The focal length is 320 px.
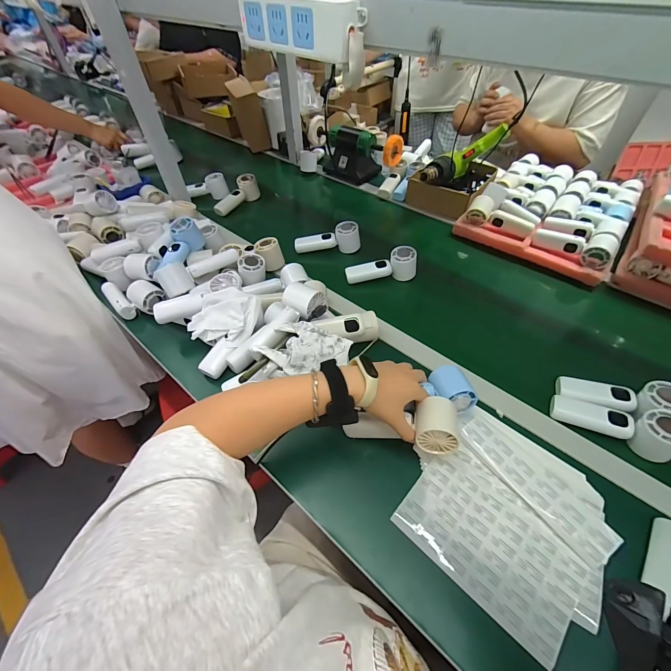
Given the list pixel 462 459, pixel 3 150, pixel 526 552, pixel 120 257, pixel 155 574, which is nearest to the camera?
pixel 155 574

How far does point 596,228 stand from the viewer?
2.326 ft

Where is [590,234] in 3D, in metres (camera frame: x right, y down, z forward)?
(0.556, -0.220, 0.695)

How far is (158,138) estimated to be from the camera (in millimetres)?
744

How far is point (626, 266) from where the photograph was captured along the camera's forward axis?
2.132ft

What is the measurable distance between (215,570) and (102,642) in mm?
63

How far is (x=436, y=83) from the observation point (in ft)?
4.144

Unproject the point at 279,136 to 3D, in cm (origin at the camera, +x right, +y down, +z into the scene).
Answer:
(-18.6, -65.7, 105.2)

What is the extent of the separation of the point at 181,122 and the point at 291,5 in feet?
4.280

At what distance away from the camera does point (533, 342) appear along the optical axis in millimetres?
559

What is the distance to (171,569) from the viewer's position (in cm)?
19.0

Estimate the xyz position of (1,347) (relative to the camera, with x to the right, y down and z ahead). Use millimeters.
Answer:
(-560, 21, 535)

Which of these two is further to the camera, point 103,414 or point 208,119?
point 208,119

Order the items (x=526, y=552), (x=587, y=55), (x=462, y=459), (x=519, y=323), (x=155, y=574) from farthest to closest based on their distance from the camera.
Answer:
(x=519, y=323)
(x=462, y=459)
(x=526, y=552)
(x=587, y=55)
(x=155, y=574)

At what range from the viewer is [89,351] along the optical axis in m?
0.628

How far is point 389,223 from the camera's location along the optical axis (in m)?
0.953

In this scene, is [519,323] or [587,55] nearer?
[587,55]

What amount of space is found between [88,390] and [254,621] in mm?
656

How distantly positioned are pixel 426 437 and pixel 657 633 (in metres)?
0.235

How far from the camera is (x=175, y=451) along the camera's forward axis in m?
0.292

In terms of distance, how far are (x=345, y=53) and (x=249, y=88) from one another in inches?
34.48

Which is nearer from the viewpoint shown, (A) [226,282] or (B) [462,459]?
(B) [462,459]

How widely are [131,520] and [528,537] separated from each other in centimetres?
42.1
